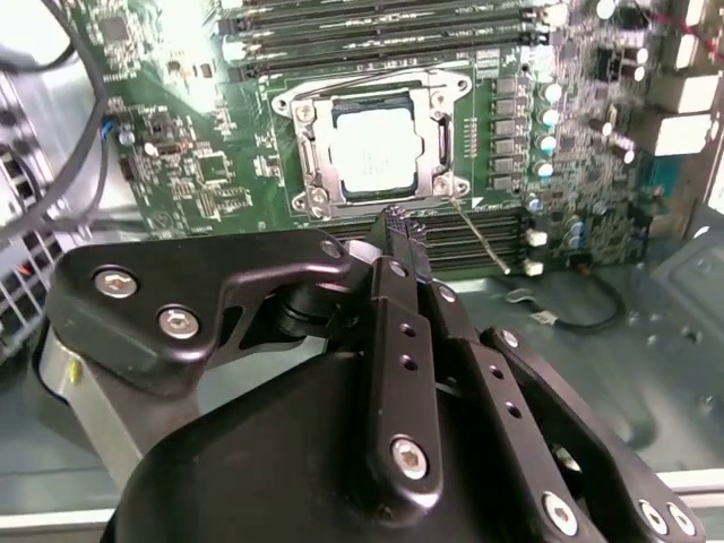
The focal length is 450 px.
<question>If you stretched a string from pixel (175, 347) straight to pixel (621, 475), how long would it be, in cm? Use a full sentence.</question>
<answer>From pixel (175, 347) to pixel (621, 475) it is 8.1 centimeters.</answer>
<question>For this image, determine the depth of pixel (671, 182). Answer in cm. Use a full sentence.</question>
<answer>In camera coordinates, pixel (671, 182) has a depth of 24.4 centimeters.</answer>
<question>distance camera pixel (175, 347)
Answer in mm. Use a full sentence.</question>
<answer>The z-distance from the camera to pixel (175, 347) is 67 millimeters.</answer>
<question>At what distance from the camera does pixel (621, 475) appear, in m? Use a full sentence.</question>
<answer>The depth of pixel (621, 475) is 0.081 meters.</answer>
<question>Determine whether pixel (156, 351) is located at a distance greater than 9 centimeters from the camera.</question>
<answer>No</answer>
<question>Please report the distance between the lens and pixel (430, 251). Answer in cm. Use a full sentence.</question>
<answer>From the viewpoint of this photo, pixel (430, 251) is 27.6 centimeters away.</answer>
